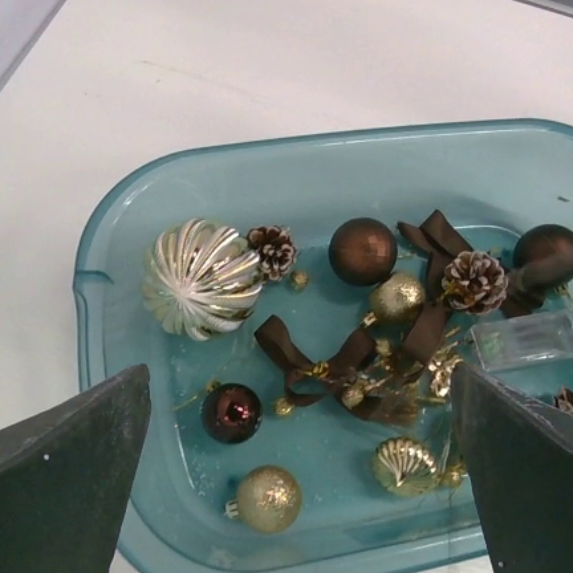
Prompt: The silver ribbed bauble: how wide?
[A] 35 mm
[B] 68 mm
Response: [B] 68 mm

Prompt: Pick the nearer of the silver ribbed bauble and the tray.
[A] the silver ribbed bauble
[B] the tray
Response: [A] the silver ribbed bauble

